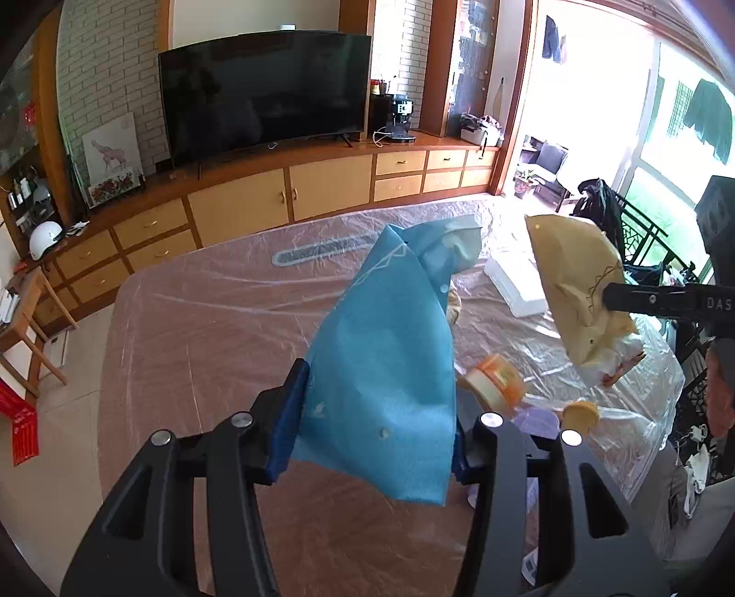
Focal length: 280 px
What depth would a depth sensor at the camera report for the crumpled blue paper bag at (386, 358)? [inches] 3.3 inches
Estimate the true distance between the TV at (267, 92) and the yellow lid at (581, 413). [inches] 69.2 inches
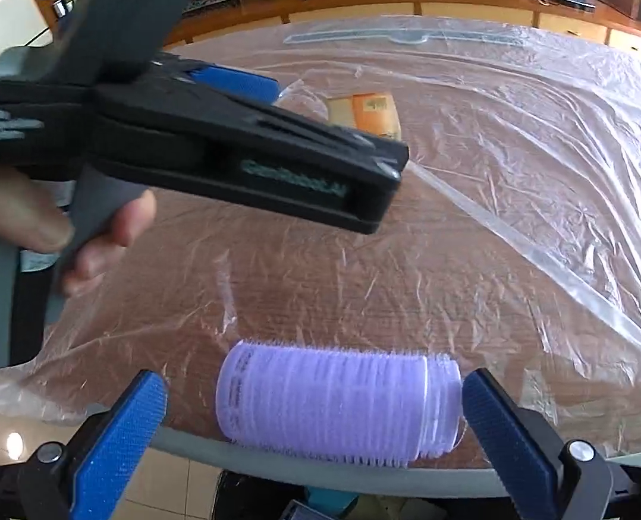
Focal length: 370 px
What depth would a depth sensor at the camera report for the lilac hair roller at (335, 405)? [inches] 4.2 inches
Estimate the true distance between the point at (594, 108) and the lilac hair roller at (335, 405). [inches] 12.2 inches
